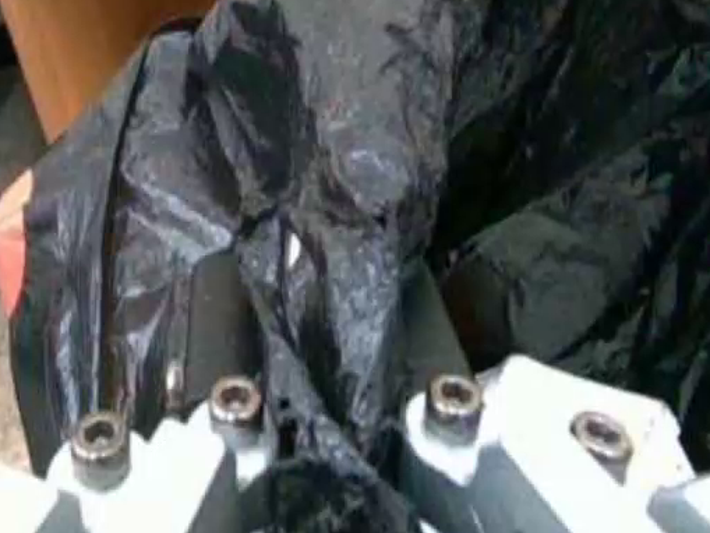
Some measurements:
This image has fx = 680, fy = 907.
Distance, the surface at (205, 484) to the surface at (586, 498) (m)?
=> About 0.043 m.
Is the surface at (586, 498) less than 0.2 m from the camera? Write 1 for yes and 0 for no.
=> 1
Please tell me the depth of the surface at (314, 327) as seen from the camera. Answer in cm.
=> Roughly 10.4 cm from the viewpoint.
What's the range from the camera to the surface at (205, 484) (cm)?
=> Roughly 8.2 cm.
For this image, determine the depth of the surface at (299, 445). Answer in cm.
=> 9.4 cm or so.
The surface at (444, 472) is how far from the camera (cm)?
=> Maybe 9.6 cm.
